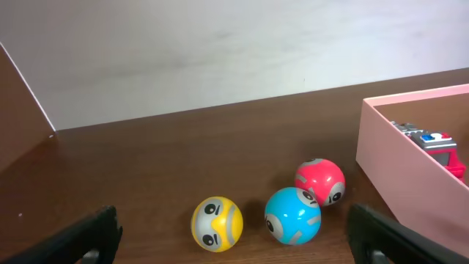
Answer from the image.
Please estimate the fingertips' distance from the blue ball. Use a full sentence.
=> The straight-line distance between the gripper tips and the blue ball is 6.1 inches.
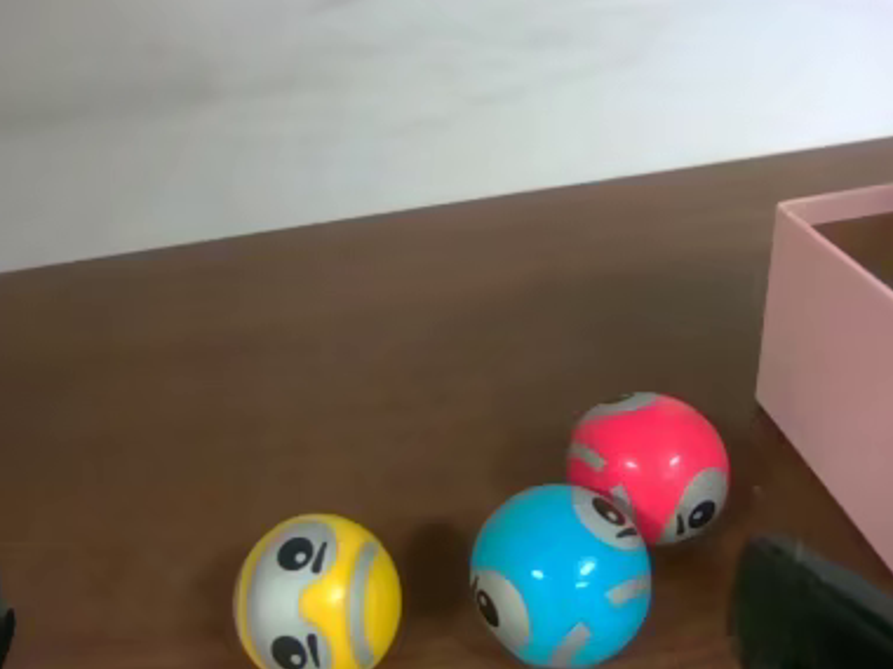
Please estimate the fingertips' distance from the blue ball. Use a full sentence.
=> The straight-line distance between the gripper tips and the blue ball is 6.2 inches.
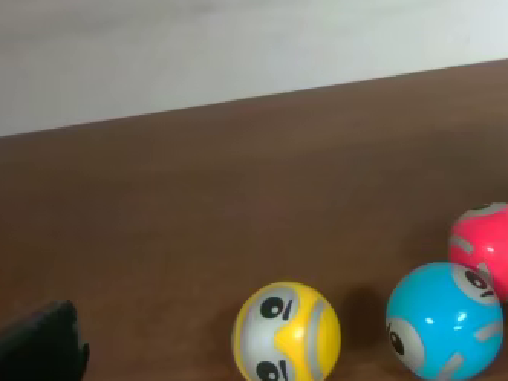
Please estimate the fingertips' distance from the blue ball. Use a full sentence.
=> The straight-line distance between the gripper tips and the blue ball is 6.2 inches.
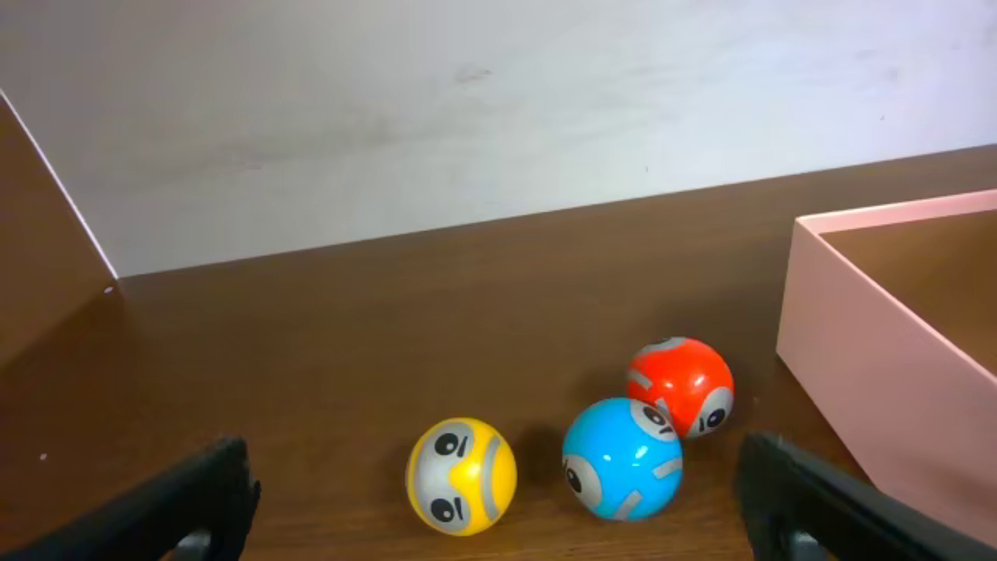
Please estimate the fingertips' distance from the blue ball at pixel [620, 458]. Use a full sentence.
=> The straight-line distance between the gripper tips and the blue ball at pixel [620, 458] is 6.1 inches.
